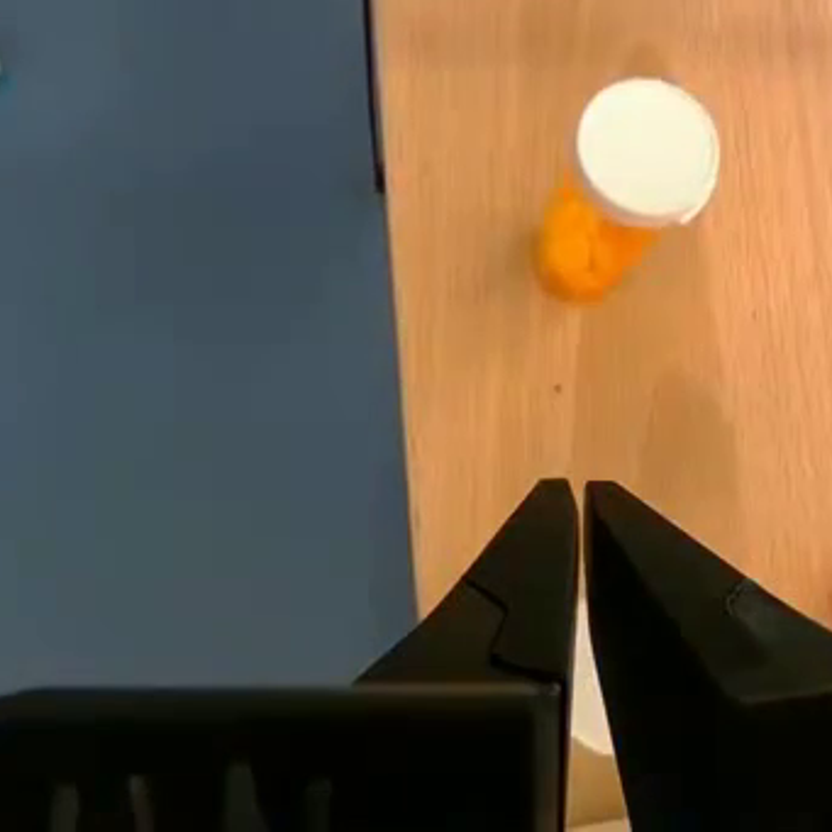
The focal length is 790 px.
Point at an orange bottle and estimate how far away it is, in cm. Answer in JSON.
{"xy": [635, 189], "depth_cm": 13.8}
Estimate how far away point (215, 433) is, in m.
0.322
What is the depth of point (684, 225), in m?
0.205
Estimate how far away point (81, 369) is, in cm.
31.9
